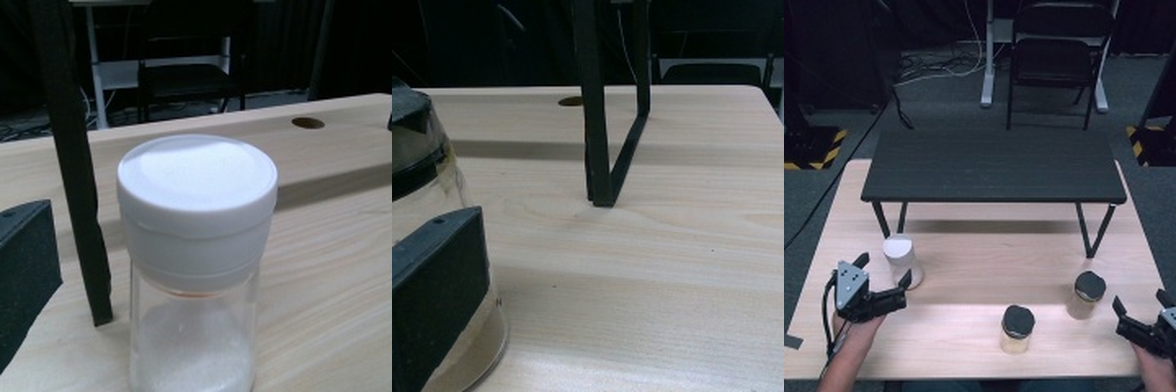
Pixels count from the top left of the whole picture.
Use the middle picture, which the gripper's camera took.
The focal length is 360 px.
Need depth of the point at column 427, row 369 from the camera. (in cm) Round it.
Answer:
7cm
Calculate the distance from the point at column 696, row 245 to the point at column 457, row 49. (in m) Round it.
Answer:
1.82m
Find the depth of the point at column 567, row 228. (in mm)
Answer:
231mm
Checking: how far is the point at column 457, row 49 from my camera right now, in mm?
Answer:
1729mm
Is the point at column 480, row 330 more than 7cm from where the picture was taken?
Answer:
yes
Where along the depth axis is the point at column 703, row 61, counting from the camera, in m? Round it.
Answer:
1.76m
